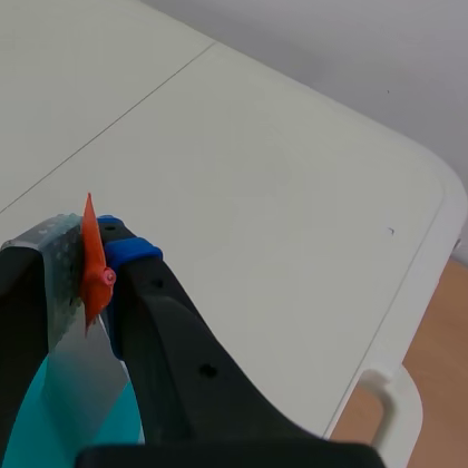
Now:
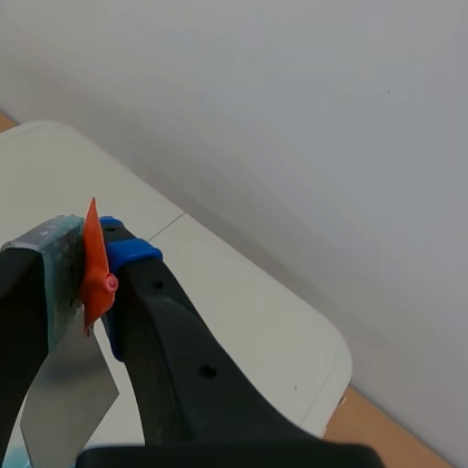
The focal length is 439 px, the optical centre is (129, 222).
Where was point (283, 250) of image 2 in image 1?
[346, 89]
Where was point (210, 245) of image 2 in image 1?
[251, 76]
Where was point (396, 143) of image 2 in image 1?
out of view
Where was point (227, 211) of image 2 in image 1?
[269, 52]
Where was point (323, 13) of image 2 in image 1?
out of view
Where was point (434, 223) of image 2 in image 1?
out of view
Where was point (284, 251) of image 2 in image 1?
[348, 90]
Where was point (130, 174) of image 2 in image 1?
[139, 6]
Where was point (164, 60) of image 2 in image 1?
out of view
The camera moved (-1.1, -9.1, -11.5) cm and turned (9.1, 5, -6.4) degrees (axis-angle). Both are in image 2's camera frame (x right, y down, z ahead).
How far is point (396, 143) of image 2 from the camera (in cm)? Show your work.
Match in image 1: out of view, so can't triangulate
Depth by eye ~ 50.7 cm
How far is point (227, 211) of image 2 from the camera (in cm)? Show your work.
Match in image 1: (269, 52)
Lens distortion: small
With the camera's turn undone = (269, 52) rotated by (-9.1, -5, 6.4) degrees = (236, 144)
Disparity in y = 144 - 211 = -67 px
Pixels from centre = 144 - 222 = -78 px
Depth = (focal length * move down - pixels from centre * move ahead) / disparity = (439 * (-9.1) - (-78) * (-11.5)) / (-67) = (-3994.9 - 897) / (-67) = -4891.9 / (-67) = 73.0 cm
